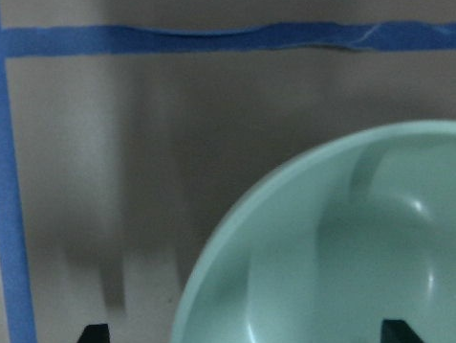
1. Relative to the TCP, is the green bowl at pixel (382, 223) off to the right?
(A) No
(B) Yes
(B) Yes
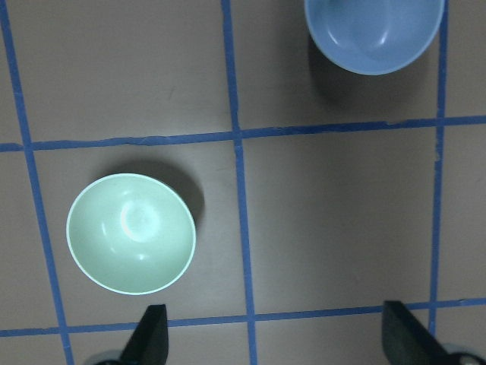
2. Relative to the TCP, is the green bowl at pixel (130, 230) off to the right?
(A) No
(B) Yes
(A) No
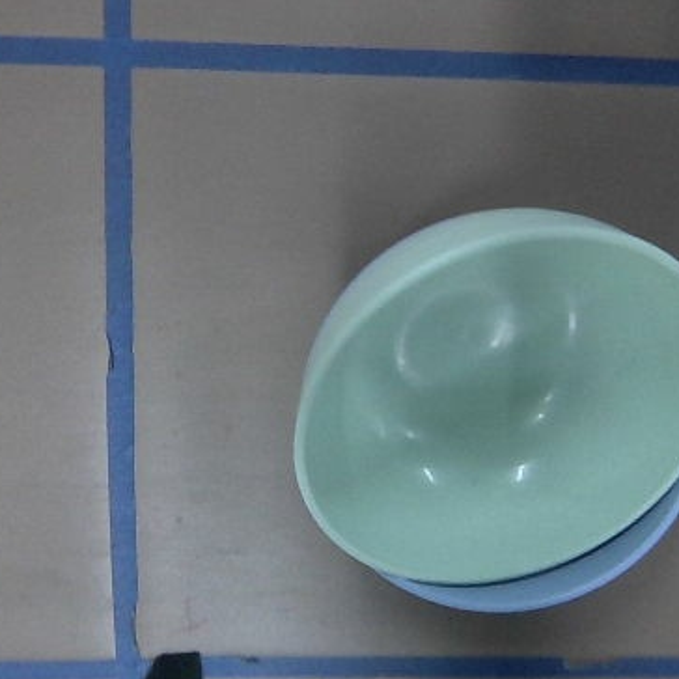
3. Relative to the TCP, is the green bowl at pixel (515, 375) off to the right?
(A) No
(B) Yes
(B) Yes
